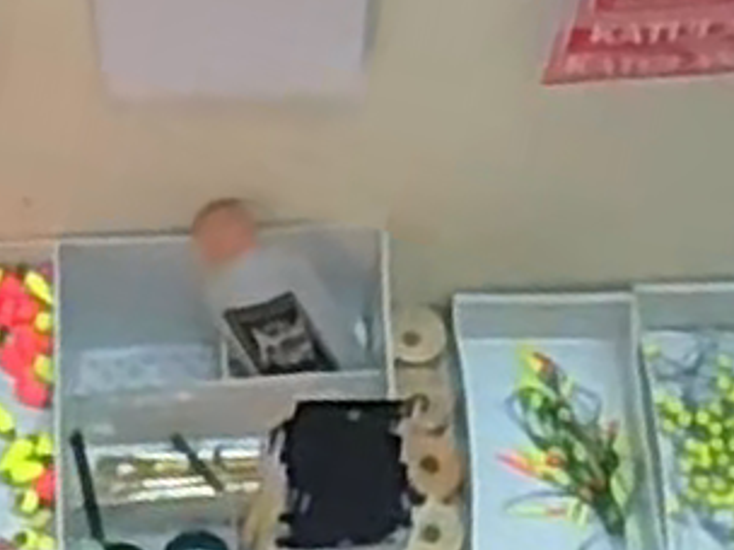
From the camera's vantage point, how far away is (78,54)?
0.638 meters

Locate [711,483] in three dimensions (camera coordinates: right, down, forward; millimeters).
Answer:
(155, 94, 818)

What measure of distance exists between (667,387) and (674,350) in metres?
0.020

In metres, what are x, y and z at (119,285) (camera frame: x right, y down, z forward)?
(-0.114, 0.005, 0.826)

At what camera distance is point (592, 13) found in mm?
624

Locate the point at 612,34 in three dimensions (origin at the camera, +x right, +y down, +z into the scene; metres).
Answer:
(0.087, -0.085, 0.641)

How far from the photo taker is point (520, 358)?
0.841 m

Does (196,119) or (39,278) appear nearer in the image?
(196,119)

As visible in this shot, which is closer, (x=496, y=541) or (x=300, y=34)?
(x=300, y=34)

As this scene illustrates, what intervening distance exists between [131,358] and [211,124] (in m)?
0.178

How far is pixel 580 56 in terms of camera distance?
0.658 metres

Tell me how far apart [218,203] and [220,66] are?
106mm

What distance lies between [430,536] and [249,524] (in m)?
0.079

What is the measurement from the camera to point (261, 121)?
26.85 inches

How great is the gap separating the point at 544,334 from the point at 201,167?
20.1 centimetres

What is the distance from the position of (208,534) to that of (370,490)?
4.35 inches

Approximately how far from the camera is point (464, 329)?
0.824 m

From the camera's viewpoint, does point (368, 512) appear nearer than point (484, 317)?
Yes

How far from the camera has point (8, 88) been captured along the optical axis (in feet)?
2.129

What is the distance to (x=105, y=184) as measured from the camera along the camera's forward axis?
0.726m

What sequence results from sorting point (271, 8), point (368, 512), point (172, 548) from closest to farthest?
point (271, 8), point (368, 512), point (172, 548)

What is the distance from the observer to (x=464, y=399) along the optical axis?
2.687 feet

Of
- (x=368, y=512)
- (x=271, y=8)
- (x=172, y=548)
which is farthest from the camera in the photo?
(x=172, y=548)
